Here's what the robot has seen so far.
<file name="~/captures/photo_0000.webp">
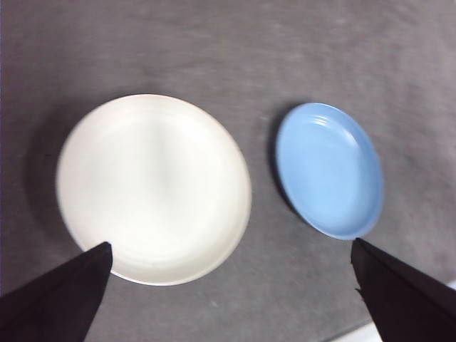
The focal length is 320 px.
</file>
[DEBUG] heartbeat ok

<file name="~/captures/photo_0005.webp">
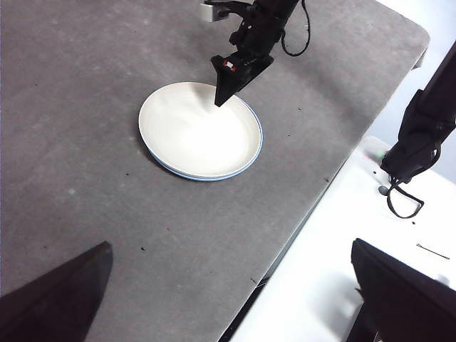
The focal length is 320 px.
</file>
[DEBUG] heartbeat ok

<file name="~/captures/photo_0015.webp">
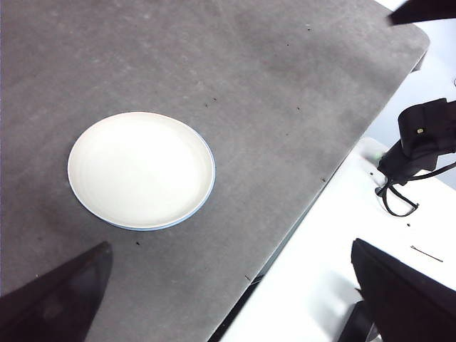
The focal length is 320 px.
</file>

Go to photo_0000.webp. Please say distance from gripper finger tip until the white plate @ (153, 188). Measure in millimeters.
250
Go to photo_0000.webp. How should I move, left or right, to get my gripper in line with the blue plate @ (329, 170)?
right
